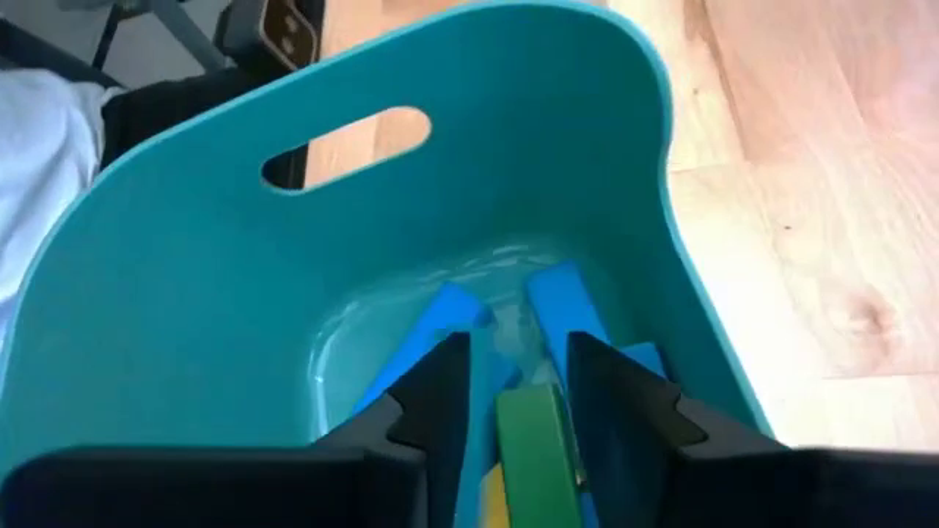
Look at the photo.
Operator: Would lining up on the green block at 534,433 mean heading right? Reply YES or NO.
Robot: YES.
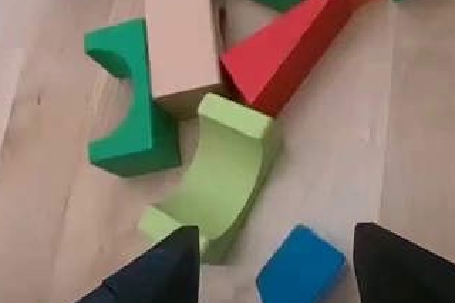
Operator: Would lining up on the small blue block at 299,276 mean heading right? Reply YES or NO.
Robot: YES.
